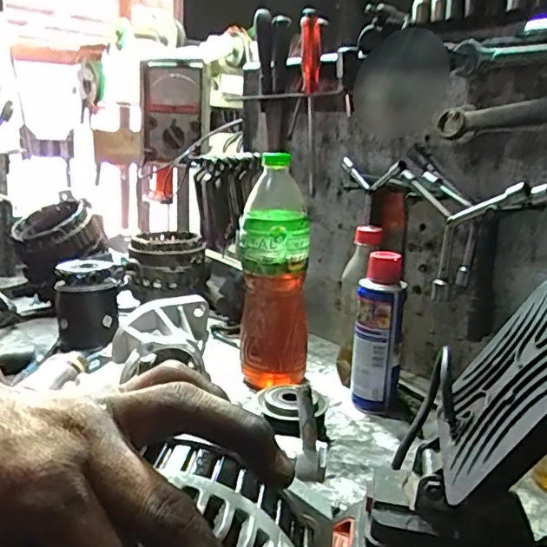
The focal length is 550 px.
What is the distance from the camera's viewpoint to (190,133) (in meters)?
0.935

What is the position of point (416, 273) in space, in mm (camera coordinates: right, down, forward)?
(177, -1, 680)

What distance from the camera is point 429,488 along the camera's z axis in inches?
11.21

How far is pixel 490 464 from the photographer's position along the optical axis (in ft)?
0.804

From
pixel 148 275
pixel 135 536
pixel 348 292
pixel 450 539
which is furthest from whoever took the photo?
pixel 148 275

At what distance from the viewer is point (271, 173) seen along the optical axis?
2.084 feet

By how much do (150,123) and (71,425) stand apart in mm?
821

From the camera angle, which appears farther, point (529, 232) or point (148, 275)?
point (148, 275)

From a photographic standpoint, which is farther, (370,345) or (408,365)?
(408,365)

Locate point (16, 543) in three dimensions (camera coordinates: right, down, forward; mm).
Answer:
(-90, 94, 191)

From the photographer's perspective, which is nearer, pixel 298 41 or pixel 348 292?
pixel 348 292

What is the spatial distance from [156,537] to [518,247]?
50.2 centimetres

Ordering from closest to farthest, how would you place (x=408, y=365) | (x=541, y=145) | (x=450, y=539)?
(x=450, y=539) < (x=541, y=145) < (x=408, y=365)

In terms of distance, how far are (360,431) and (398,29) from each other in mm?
441

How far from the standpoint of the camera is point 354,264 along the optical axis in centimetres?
63.3

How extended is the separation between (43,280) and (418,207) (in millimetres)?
595

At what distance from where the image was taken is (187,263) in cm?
87.8

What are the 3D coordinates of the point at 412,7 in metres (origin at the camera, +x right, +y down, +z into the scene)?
(0.152, -0.289, 0.595)

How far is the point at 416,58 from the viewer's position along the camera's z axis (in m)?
0.611

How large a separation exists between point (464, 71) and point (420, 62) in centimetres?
5.5

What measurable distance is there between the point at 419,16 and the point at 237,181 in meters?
0.330

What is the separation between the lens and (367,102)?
0.651 metres

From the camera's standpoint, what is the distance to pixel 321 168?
795 mm
